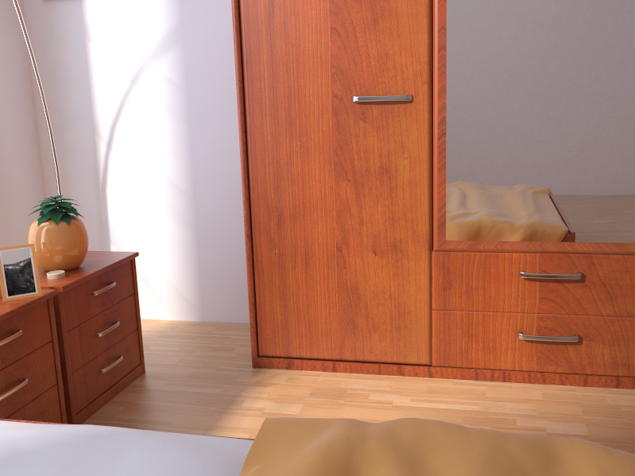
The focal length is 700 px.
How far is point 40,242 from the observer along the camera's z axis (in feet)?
6.79

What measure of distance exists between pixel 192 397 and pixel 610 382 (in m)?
1.31

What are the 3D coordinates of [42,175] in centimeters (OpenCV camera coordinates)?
(-117, -27, 301)

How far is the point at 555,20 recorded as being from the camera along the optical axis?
1996 mm

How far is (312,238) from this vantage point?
230 centimetres

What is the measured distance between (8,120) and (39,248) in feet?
3.17

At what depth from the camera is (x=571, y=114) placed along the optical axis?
204cm

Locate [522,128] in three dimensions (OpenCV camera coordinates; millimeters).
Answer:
(607, -324, 2077)

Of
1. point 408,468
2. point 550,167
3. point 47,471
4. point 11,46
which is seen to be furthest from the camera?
point 11,46

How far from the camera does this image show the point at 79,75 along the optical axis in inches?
113

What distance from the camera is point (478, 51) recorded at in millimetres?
2063

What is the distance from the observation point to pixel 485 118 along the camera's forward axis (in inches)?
82.5

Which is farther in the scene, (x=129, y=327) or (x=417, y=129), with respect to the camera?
(x=129, y=327)

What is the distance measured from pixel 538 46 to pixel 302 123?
741 millimetres

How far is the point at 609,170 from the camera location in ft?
6.70

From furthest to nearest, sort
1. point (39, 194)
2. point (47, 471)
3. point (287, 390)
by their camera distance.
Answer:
point (39, 194) → point (287, 390) → point (47, 471)

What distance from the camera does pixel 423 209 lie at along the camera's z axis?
2.20 meters

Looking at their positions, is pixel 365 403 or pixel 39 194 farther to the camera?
pixel 39 194

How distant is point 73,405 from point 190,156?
1.17 meters

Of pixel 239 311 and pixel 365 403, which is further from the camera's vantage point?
pixel 239 311

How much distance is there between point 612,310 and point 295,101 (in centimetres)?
117

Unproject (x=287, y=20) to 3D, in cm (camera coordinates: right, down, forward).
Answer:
(-9, -67, 218)

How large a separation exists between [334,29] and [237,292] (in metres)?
1.21
